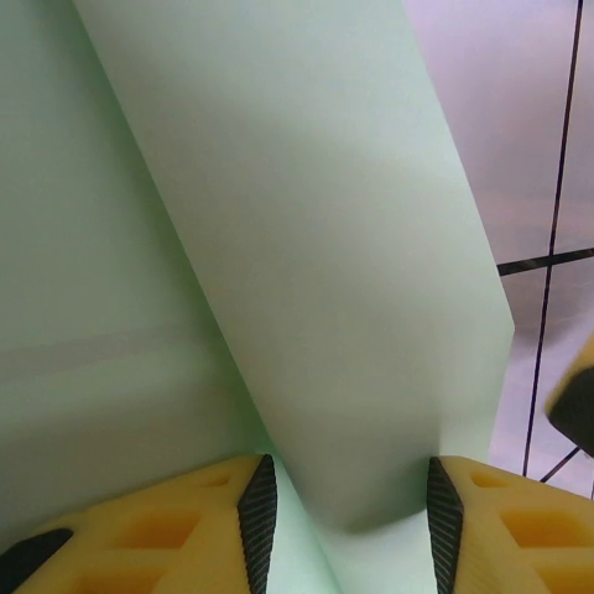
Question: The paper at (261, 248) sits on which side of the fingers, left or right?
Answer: left

